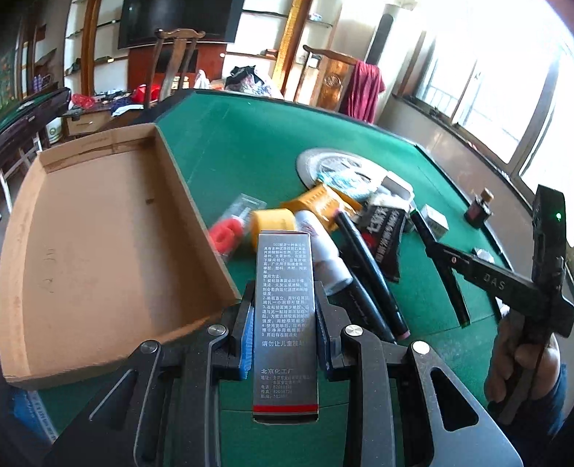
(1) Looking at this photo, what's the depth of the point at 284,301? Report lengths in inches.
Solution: Approx. 4.0 in.
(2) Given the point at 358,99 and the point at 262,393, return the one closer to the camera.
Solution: The point at 262,393.
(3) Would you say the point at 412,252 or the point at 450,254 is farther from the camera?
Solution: The point at 412,252.
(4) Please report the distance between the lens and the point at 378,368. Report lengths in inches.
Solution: Approx. 2.4 in.
